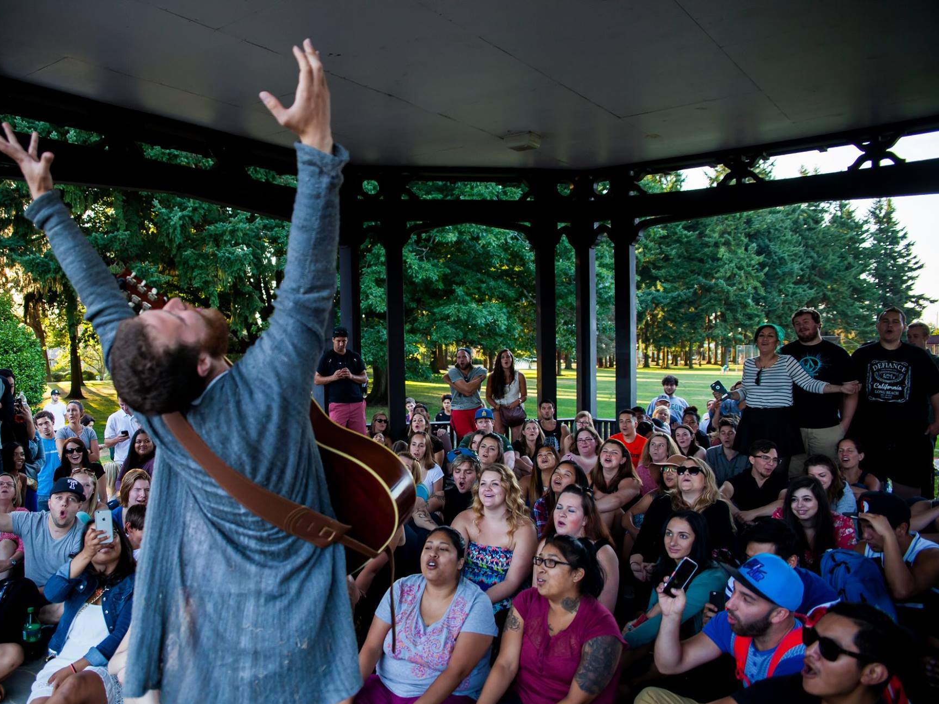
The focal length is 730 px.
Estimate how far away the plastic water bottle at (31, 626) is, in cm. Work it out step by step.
Edge pixels: (32, 606), (31, 645)
Actual size ≈ 20.5 cm
Apparent size = √((32 - 31)² + (645 - 606)²) = 39 px
Depth = focal length · actual size / apparent size = 730 · 20.5 / 39 = 383.7 cm
